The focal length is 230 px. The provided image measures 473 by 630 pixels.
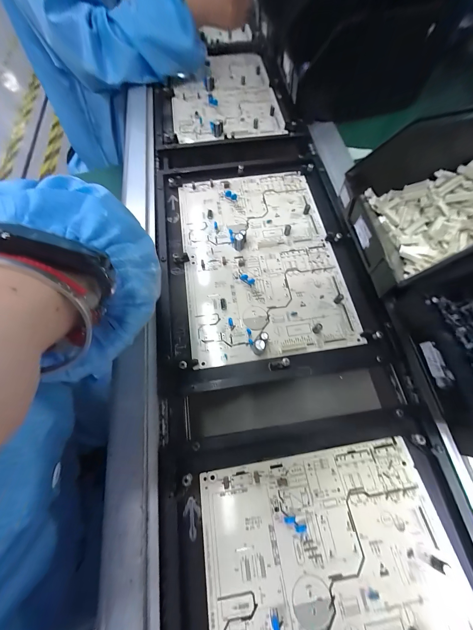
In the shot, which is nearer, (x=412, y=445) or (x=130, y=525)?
(x=130, y=525)

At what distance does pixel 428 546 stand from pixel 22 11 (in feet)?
3.109

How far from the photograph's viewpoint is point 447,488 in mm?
208

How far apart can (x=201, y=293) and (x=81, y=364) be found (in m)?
0.169

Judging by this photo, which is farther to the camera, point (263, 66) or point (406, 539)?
point (263, 66)

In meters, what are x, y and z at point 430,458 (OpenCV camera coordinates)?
(0.182, 0.135, 0.218)

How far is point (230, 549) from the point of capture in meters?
0.192

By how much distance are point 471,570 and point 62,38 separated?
0.874 metres

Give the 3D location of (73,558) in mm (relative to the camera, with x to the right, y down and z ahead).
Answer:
(-171, 255, 243)

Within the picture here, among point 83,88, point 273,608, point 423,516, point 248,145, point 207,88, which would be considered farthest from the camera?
point 83,88

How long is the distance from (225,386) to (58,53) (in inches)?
28.09

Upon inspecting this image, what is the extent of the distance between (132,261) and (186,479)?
188 millimetres

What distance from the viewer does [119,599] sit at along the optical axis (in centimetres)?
17.7

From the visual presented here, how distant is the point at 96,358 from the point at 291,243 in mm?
271

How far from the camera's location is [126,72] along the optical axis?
0.440 m

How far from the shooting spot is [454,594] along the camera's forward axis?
0.578ft

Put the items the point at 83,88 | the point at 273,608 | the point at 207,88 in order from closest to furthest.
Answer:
1. the point at 273,608
2. the point at 207,88
3. the point at 83,88

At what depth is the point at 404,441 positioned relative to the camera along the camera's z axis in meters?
0.225

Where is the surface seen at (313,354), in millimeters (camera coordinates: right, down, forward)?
(87, 44, 260)

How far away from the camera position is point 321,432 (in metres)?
0.225

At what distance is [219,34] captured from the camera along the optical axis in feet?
1.735

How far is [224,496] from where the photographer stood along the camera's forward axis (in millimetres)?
208

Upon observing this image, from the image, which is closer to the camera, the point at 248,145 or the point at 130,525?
the point at 130,525
